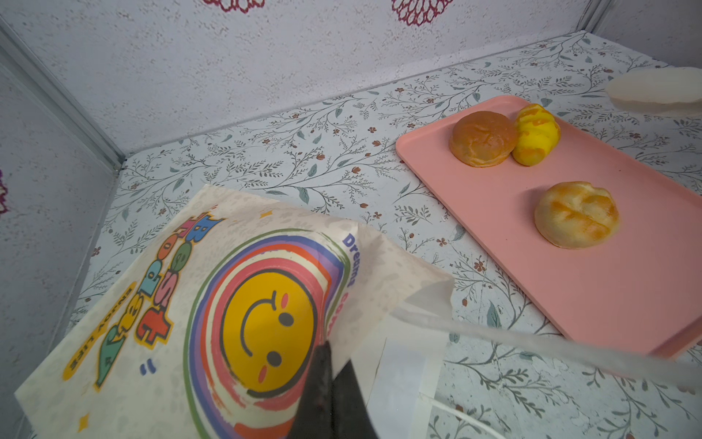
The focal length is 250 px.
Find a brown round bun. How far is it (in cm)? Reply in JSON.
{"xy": [483, 138], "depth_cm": 36.6}
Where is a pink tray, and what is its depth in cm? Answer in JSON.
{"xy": [618, 293], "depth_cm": 26.4}
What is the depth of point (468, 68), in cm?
56.8
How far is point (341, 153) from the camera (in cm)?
45.2
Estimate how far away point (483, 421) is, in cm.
22.1
